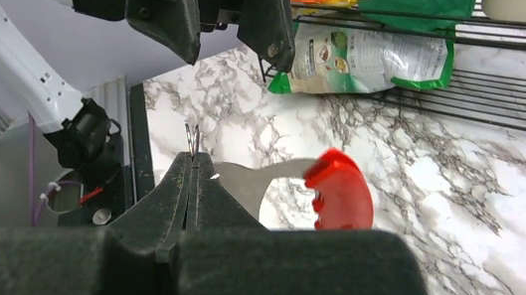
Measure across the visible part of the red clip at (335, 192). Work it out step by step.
Actual size ≈ 2.2 cm
Endpoints: (317, 197), (366, 184)
Size in the image = sqrt((366 - 317)^2 + (197 - 184)^2) = 51 px
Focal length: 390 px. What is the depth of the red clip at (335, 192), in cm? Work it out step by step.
Distance from the camera = focal length * actual size / size in the image = 390 * 2.2 / 51 = 16.8 cm
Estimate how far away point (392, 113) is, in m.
0.591
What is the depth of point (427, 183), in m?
0.490
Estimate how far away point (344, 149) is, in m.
0.567
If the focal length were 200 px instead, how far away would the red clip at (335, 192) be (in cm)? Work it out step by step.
Distance from the camera = focal length * actual size / size in the image = 200 * 2.2 / 51 = 8.6 cm
